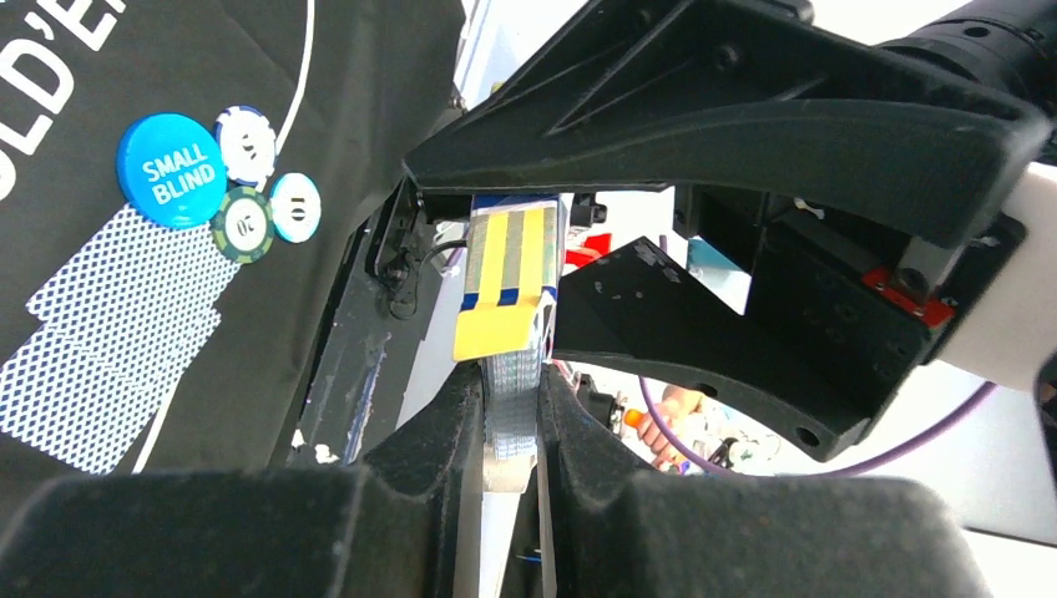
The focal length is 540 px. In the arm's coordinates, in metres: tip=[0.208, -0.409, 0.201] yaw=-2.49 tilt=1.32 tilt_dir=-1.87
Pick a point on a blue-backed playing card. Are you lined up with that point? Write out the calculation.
Blue-backed playing card: at (517, 380)
Going straight down, the gripper lands at: (59, 310)
Offset right in the picture: about -0.028 m, after correcting for the viewing angle (in raw pixels, the point is right of the landing spot)
Offset up in the picture: about 0.010 m, after correcting for the viewing angle (in raw pixels, the point is below the landing spot)
Picture right, in the arm's axes = (cos(yaw), sin(yaw)) = (cos(-2.49), sin(-2.49)) = (-0.795, -0.606)
Picture up, in the arm's axes = (-sin(yaw), cos(yaw)) = (0.606, -0.795)
Move = offset right * picture right + offset up * picture up = -0.028 * (-0.795, -0.606) + 0.010 * (0.606, -0.795) = (0.028, 0.009) m
Target = tip + move = (0.208, -0.409) + (0.028, 0.009) = (0.236, -0.400) m
Length of the move = sqrt(0.028^2 + 0.009^2) = 0.029 m
Lined up (within 0.02 m)? 0.029 >= 0.02, so no
